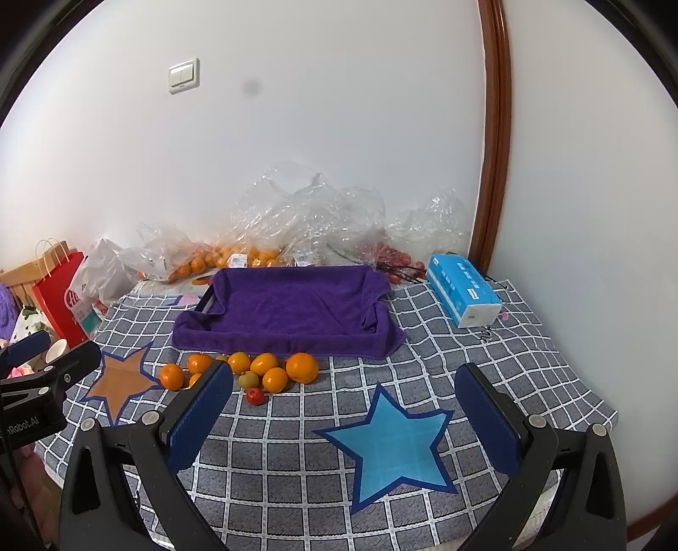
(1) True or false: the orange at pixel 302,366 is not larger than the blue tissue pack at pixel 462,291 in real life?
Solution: true
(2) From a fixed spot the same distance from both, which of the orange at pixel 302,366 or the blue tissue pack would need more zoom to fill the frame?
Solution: the orange
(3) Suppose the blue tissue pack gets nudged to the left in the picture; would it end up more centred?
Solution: yes
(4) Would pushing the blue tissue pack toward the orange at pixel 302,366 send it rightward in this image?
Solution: no
